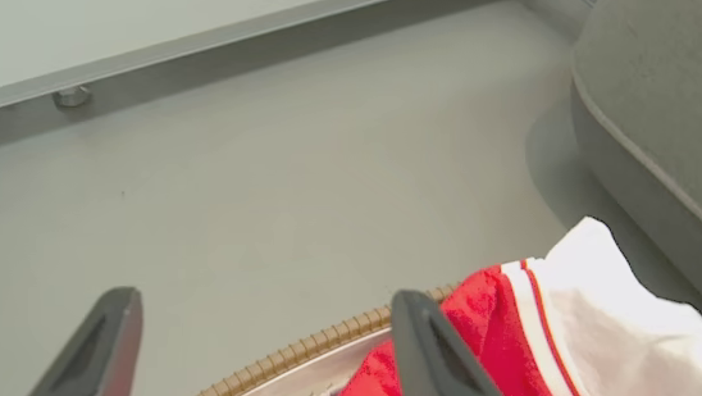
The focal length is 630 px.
3D distance between the spot at pixel [682, 276] and the spot at pixel [151, 377]: 44.9 cm
camera-to-spot at pixel [101, 223] distance: 54.6 cm
closest between the spot at pixel [682, 276] and the spot at pixel [151, 377]: The spot at pixel [151, 377]
farther from camera (the spot at pixel [509, 281] vs the spot at pixel [450, 162]): The spot at pixel [450, 162]
the spot at pixel [256, 376] z-depth: 31.1 cm
estimated 3D distance, the spot at pixel [450, 162] to the spot at pixel [509, 281]: 30.6 cm
